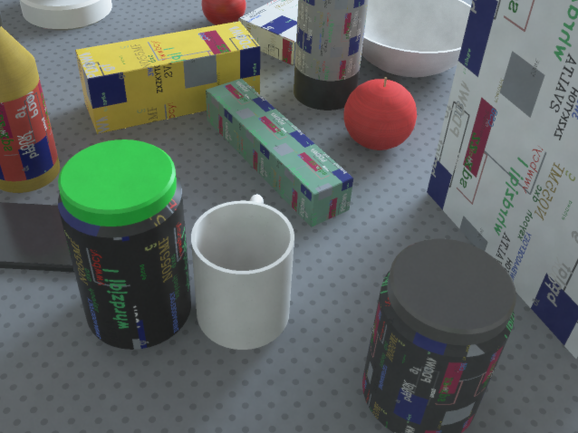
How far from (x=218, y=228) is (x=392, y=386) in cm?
18.3

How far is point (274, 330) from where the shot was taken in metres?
0.535

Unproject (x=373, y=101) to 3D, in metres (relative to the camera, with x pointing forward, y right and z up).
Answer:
(0.683, 0.086, 0.118)

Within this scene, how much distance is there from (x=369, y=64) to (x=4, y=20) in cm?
50.2

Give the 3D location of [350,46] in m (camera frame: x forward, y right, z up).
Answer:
(0.731, 0.067, 0.186)

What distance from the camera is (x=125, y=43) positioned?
738 mm

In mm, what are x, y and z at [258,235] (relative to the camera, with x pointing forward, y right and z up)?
(549, -25, -15)

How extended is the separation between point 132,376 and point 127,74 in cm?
33.1

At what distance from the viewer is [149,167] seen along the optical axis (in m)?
0.462

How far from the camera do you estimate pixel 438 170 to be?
2.141 ft

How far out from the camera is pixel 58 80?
806 mm

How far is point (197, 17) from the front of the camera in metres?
0.936

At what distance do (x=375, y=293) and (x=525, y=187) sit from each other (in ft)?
0.499

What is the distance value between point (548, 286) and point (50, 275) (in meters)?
0.418

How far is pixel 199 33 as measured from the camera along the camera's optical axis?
75.9 cm

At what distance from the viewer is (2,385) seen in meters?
0.502

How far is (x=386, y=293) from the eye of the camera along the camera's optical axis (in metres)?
0.437
